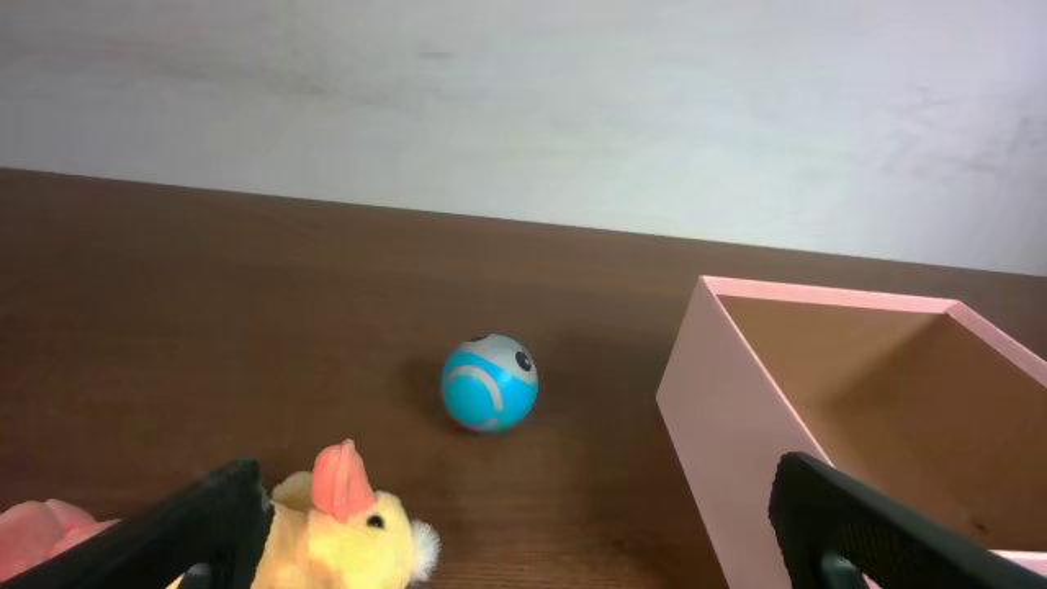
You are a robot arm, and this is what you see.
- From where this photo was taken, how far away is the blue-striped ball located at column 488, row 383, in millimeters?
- It's 298 mm away.
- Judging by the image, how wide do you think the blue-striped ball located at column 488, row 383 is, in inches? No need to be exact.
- 2 in
